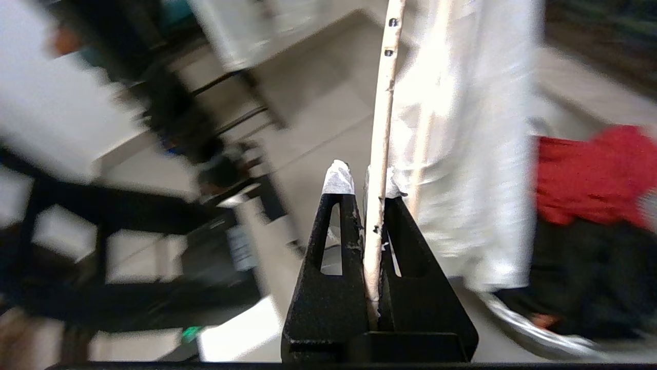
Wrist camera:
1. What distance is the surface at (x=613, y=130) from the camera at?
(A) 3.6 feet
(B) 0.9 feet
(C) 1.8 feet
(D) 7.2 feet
C
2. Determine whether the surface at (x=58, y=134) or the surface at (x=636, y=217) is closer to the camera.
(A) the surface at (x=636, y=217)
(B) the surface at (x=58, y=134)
A
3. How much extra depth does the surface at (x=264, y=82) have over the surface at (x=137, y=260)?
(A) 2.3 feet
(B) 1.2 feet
B
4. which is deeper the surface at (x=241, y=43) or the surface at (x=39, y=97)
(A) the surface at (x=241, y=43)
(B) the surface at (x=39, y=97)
B
